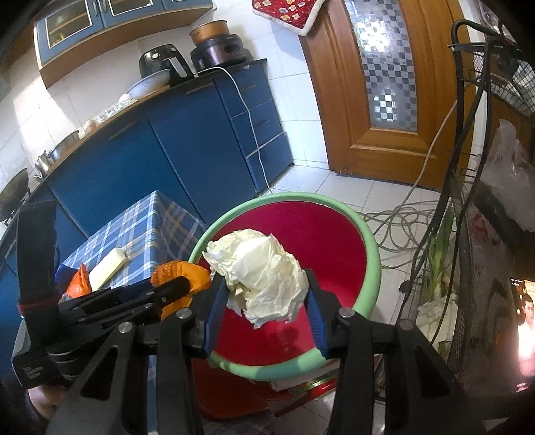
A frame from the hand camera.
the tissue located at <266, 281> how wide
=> approx. 0.041 m
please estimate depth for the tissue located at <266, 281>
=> approx. 0.101 m
